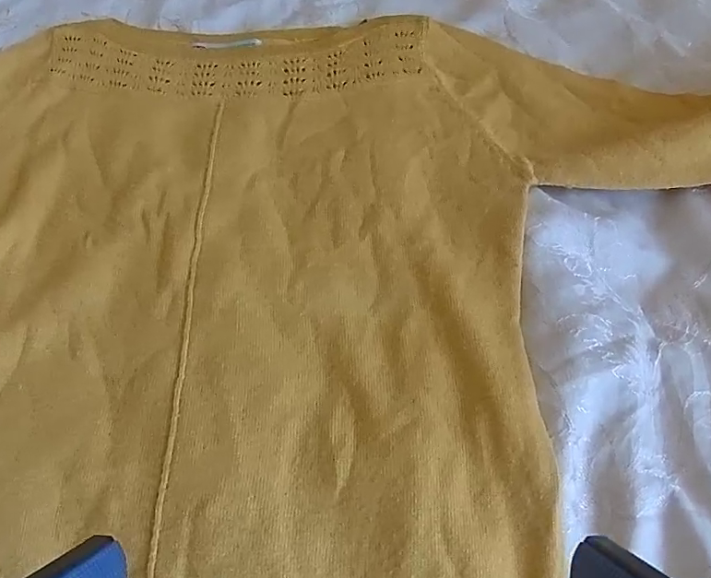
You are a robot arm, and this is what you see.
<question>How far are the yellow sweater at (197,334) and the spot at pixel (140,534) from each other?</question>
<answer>About 109 mm apart.</answer>
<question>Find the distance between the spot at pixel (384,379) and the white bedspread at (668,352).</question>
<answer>It comes to 166 mm.</answer>
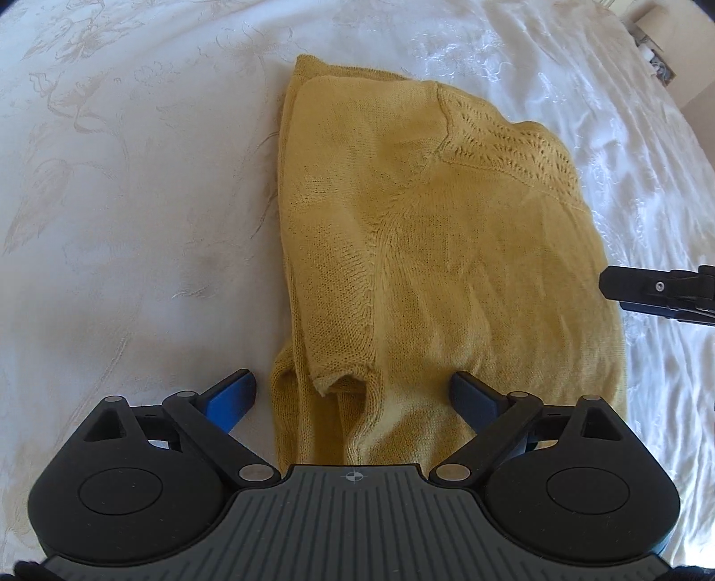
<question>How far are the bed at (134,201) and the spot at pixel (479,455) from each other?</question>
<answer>About 172 mm apart.</answer>
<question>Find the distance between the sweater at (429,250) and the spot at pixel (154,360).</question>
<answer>It comes to 132 mm.</answer>
